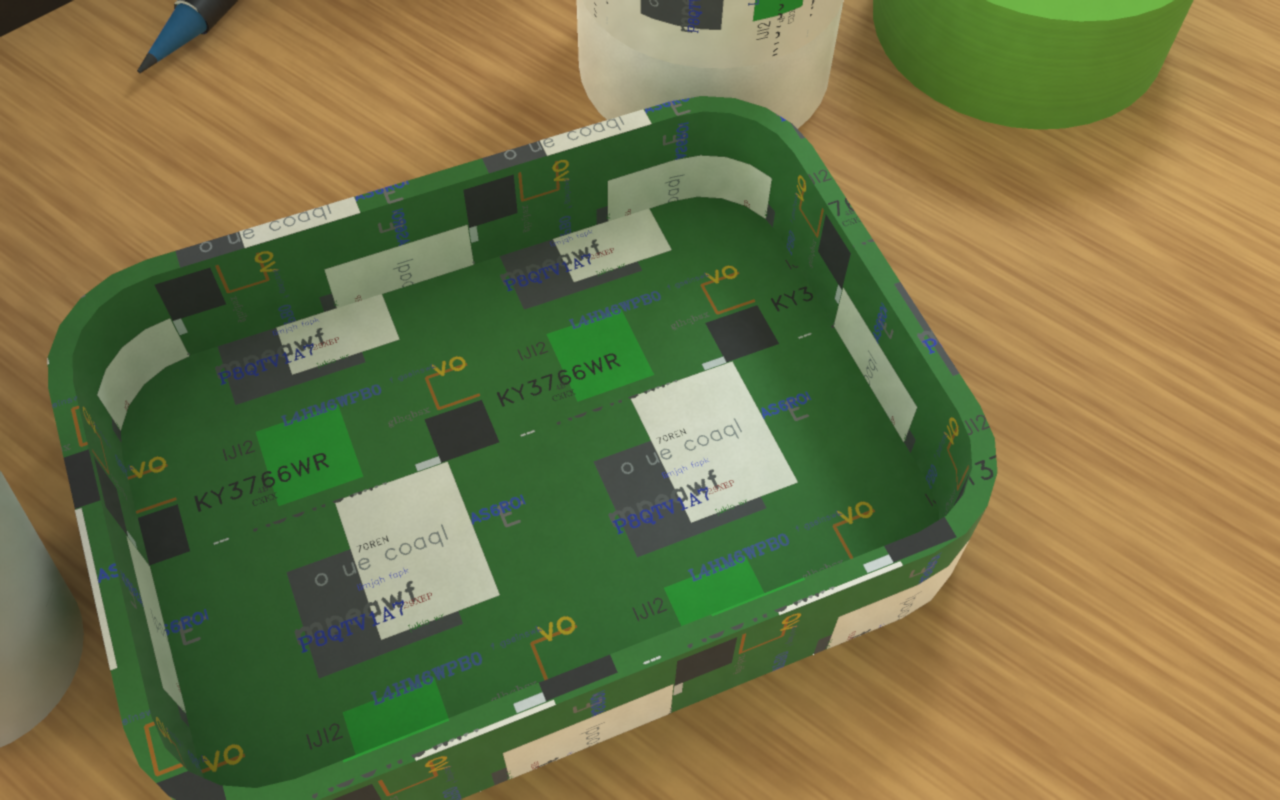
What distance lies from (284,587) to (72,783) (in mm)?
69

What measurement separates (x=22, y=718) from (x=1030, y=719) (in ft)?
0.836

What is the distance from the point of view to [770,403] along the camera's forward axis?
1.257 feet

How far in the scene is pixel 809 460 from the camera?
37.3cm

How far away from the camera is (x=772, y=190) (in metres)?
0.405

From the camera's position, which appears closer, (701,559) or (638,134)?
(701,559)

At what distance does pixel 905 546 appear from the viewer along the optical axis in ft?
1.040

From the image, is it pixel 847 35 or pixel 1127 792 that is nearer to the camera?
pixel 1127 792

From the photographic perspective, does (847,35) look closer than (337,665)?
No

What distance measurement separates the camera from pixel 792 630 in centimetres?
32.1

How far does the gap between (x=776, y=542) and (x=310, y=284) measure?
0.155m

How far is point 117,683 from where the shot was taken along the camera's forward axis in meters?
0.297

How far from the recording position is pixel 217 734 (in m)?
0.330

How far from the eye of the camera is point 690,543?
0.359 m

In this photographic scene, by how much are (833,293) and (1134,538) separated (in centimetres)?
11.0

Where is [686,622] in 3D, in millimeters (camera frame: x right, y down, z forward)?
(12, 59, 347)

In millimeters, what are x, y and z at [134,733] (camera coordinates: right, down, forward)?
(-112, 74, 291)
